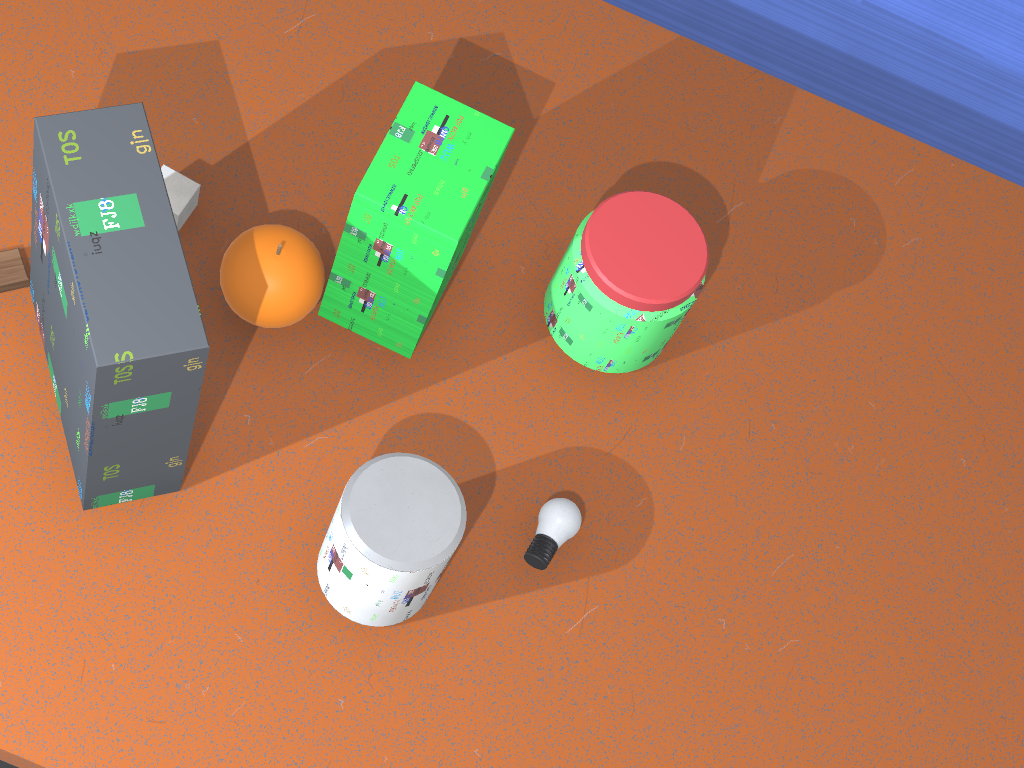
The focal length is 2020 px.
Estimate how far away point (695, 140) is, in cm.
146.2
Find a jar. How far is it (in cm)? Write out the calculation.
Location: (626, 281)
Opposite edges: (578, 362), (674, 201)
Span in the image = √((674 − 578)² + (362 − 201)²) = 187 px
Real span ≈ 12.7 cm
Depth = focal length × real span ÷ span in the image = 2020 × 12.7 ÷ 187 = 137.2 cm
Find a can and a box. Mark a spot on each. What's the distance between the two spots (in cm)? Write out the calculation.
Can: at (390, 539), depth ≈ 116.0 cm
Box: at (413, 218), depth ≈ 119.3 cm
Offset across the image ≈ 18.7 cm
Depth offset = 119.3 − 116.0 = 3.3 cm
Total distance = √(offset across the image² + depth offset²) = √(18.7² + 3.3²) = 19.0 cm
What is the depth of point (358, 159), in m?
1.391
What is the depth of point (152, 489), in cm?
124.4
